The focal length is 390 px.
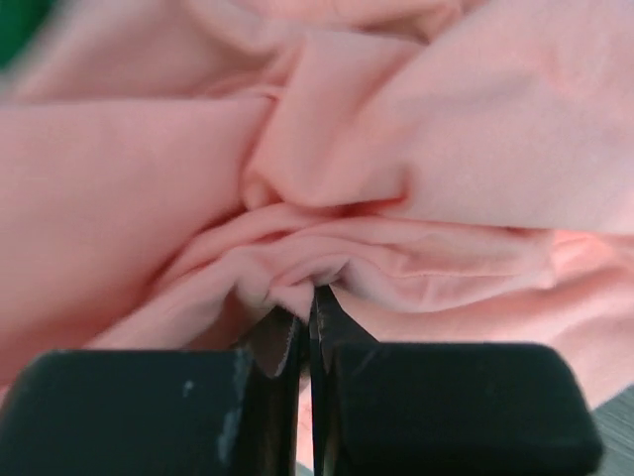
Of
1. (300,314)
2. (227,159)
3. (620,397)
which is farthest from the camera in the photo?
(620,397)

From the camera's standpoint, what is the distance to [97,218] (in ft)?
0.406

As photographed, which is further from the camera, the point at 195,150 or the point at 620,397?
the point at 620,397

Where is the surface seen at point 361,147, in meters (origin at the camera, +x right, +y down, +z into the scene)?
(0.014, -0.030, 0.126)

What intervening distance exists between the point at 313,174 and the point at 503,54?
76mm

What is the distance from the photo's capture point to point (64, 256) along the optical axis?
12.3 centimetres

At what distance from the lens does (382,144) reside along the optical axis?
0.125 meters

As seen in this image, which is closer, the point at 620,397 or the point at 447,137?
the point at 447,137

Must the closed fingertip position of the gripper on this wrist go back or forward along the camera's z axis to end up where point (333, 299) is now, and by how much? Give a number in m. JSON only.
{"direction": "back", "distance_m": 0.029}

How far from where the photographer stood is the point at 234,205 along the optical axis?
13.9 centimetres

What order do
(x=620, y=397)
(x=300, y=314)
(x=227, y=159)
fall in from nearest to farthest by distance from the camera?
(x=300, y=314) → (x=227, y=159) → (x=620, y=397)

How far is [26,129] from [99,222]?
3.4cm

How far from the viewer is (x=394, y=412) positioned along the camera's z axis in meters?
0.031

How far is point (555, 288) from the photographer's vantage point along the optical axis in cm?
15.7

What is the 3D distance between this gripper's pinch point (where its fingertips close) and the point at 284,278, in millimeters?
32

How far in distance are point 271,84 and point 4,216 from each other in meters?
0.093

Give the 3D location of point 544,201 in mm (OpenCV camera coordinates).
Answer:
(78, -13, 133)

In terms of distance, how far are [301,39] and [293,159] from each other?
1.68 inches

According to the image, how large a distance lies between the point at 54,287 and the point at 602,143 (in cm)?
19.1

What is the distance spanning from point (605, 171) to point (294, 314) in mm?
119

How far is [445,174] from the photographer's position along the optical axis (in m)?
0.123

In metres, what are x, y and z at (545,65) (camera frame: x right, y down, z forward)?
(0.078, -0.060, 0.133)

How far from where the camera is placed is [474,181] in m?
0.125

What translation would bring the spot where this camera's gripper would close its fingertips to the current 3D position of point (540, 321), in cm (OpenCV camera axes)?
(9.1, 1.4, 0.3)

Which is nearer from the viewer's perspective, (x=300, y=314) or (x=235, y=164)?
(x=300, y=314)

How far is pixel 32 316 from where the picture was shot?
12.4 centimetres

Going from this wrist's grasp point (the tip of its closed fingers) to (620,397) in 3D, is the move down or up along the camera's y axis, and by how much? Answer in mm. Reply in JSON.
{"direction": "down", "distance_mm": 53}
